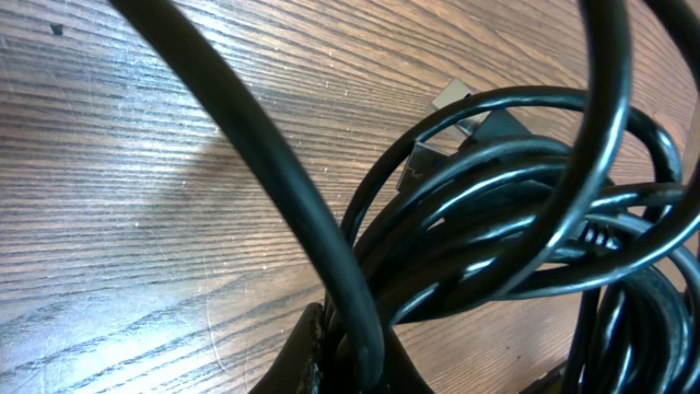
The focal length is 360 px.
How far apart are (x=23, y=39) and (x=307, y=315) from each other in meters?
0.13

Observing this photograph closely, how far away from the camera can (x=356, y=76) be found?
0.20 m

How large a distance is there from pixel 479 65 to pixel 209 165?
8.03 inches

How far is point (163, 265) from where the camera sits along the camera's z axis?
6.04 inches

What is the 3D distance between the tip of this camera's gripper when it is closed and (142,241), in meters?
0.10

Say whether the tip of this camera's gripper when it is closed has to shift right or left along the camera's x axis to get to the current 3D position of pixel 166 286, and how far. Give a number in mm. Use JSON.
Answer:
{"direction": "left", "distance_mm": 80}

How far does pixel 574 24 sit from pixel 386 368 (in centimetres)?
39.3

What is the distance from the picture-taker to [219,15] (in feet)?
0.48

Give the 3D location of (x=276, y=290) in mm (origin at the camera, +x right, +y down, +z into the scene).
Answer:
(-40, 50, 190)

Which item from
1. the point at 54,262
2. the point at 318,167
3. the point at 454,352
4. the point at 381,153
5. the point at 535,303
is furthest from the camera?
the point at 535,303

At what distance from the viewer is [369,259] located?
89 millimetres

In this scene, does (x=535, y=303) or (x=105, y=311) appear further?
(x=535, y=303)

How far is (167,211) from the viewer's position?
0.493 feet

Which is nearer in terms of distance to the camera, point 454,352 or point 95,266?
point 95,266

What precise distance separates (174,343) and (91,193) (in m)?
0.08

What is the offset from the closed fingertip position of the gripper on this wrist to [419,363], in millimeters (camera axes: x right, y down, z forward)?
(56, 100, 190)

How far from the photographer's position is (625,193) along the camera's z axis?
8.2cm

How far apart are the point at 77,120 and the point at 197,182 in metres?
0.05

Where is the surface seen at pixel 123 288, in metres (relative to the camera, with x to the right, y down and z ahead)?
(-0.094, 0.038, 0.146)

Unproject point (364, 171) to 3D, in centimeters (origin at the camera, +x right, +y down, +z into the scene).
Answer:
(0.8, -1.6, 21.2)

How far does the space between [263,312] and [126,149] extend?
0.338 ft

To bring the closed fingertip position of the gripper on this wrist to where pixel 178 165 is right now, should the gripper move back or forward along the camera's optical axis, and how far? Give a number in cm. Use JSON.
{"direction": "forward", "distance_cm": 5.4}

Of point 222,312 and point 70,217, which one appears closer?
point 70,217

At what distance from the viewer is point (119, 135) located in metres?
0.14

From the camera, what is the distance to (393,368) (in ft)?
0.20

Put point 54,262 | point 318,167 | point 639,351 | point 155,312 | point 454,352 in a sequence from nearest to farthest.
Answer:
1. point 639,351
2. point 54,262
3. point 155,312
4. point 318,167
5. point 454,352

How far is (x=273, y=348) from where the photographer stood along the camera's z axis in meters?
0.20
